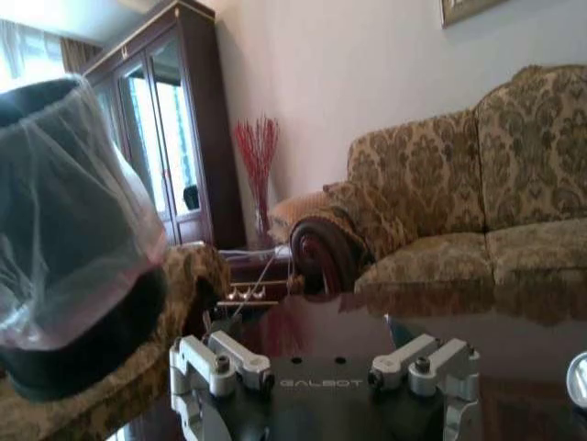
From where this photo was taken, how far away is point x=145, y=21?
Approx. 98.5in

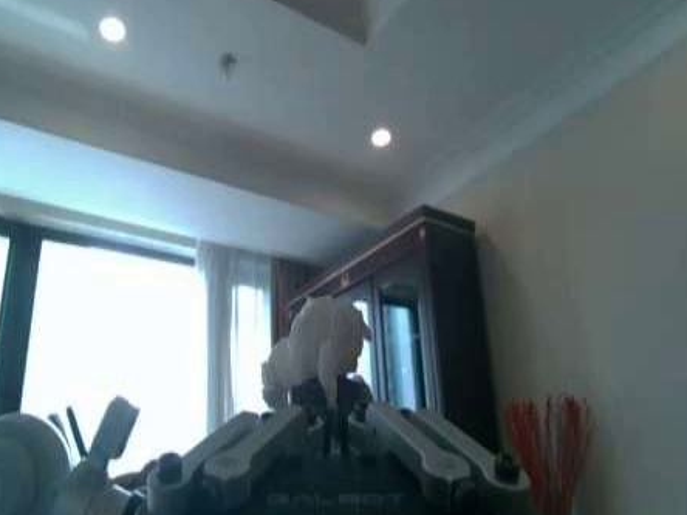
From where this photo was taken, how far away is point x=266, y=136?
Approx. 122.4in

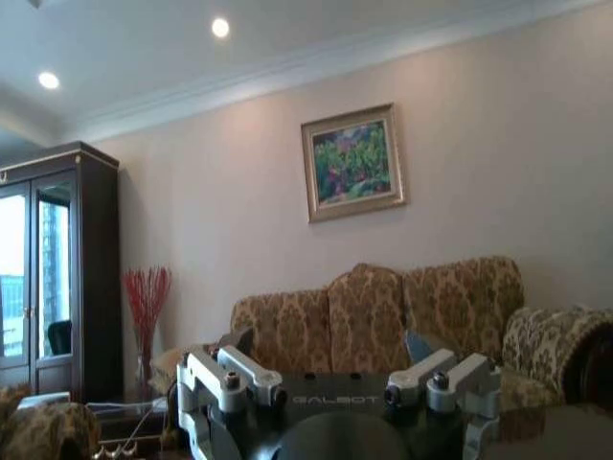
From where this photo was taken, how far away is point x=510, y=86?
Approx. 96.6in

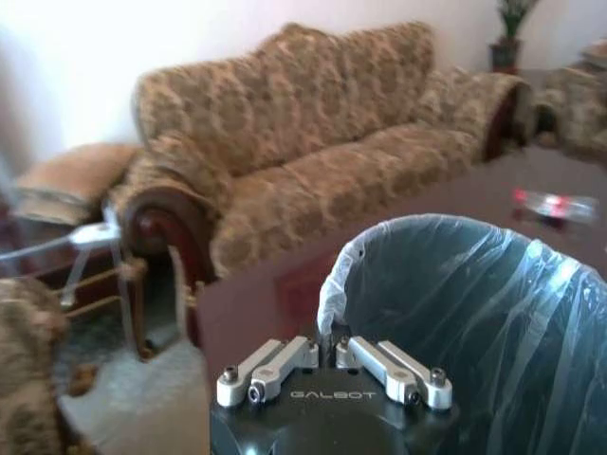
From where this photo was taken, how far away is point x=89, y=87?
Approx. 70.5in

